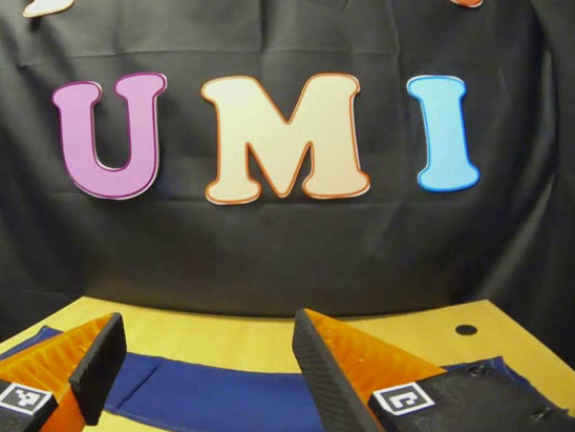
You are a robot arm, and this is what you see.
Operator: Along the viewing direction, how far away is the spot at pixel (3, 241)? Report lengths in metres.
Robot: approx. 0.659 metres
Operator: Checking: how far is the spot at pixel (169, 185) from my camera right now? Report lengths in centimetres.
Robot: approx. 64.3 centimetres
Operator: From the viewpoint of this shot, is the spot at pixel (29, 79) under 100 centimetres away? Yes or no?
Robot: yes
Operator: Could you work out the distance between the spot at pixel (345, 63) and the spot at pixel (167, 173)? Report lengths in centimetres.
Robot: approx. 46.0 centimetres
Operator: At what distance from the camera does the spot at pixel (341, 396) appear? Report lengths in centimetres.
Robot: approx. 8.8 centimetres
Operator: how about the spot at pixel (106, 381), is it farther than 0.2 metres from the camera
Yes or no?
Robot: no
